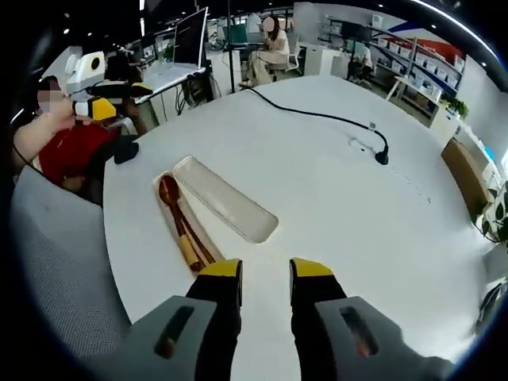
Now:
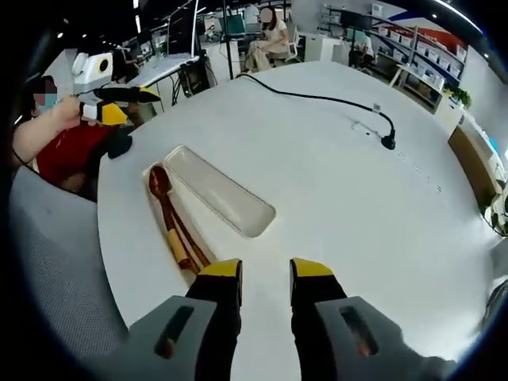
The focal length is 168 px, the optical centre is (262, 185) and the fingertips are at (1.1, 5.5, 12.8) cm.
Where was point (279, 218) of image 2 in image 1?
[282, 227]
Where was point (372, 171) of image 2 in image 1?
[366, 185]
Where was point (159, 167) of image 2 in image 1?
[169, 177]
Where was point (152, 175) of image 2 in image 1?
[162, 184]
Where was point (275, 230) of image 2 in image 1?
[278, 237]
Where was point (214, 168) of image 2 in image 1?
[221, 179]
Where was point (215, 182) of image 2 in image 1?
[222, 193]
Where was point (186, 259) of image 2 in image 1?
[197, 263]
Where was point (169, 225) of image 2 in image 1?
[180, 231]
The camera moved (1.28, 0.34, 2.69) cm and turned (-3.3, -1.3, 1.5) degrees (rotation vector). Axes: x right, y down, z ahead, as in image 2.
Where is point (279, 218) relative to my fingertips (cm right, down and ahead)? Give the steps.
In image 1: (282, 227)
Lens distortion: small
Without the rotation = (282, 227) rotated by (3.3, 1.3, -1.5) degrees = (287, 216)
Disparity in x = 287 - 279 = 8 px, too small to triangulate
Estimated depth ~ 21.5 cm
Right of the camera ~ 2.3 cm
Down from the camera ~ 4.4 cm
From the fingertips = (right, down, depth) - fingertips = (2.3, 4.4, 21.5) - (1.1, 5.5, 12.8) = (1.2, -1.1, 8.7) cm
Would closing now pinch that exact spot? no
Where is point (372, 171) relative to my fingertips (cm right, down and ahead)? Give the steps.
In image 1: (366, 185)
Lens distortion: too large to triangulate
Estimated depth ~ 25.0 cm
Right of the camera ~ 19.4 cm
Down from the camera ~ -2.4 cm
From the fingertips = (right, down, depth) - fingertips = (19.4, -2.4, 25.0) - (1.1, 5.5, 12.8) = (18.3, -7.9, 12.2) cm
Would closing now pinch that exact spot? no
